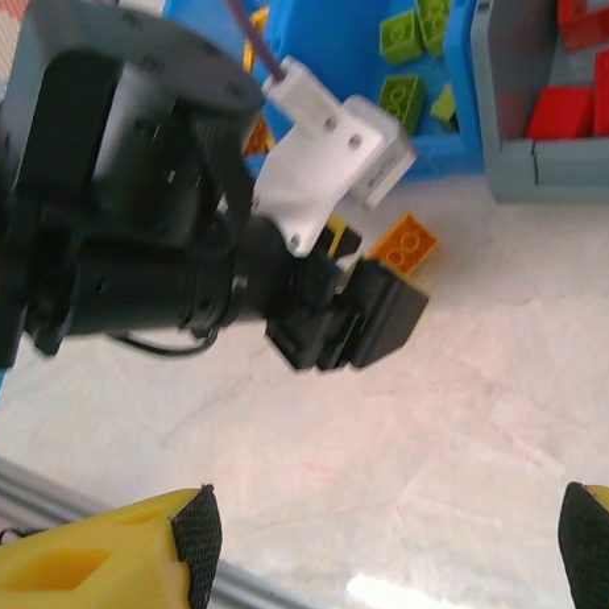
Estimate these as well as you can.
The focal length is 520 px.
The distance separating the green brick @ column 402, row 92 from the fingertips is thirty-nine centimetres.
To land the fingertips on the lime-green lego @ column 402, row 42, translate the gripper two centimetres right, nine centimetres up and forty-two centimetres forward.
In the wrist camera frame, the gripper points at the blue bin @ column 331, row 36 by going up.
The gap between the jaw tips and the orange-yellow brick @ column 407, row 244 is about thirty centimetres.
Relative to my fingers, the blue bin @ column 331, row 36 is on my left.
